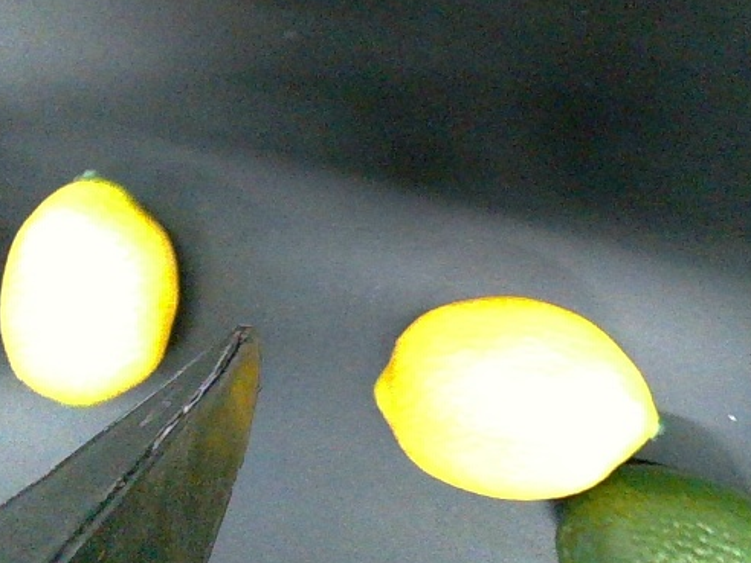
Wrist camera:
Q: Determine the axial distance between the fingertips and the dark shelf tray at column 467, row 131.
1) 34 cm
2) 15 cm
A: 2
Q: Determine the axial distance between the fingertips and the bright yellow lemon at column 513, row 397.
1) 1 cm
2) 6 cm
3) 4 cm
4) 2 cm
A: 2
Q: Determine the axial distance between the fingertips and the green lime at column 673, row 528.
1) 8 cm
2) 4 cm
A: 2
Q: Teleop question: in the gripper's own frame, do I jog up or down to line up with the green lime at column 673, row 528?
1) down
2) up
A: 1
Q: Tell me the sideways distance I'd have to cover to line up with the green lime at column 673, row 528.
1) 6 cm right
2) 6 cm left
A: 1
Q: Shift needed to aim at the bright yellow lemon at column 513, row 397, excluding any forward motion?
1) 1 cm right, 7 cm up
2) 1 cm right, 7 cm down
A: 2
